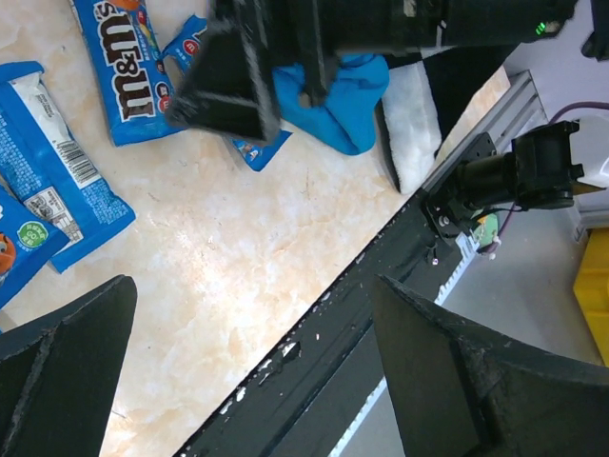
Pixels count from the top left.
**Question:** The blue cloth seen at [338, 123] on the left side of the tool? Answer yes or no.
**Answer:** No.

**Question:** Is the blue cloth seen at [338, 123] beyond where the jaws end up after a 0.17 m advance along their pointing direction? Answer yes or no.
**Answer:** Yes.

